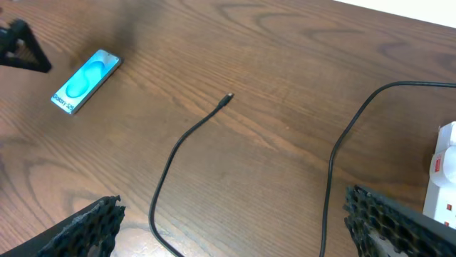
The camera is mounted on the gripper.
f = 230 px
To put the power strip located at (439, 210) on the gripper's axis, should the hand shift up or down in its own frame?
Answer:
Down
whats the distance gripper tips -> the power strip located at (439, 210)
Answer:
Approx. 0.322 meters
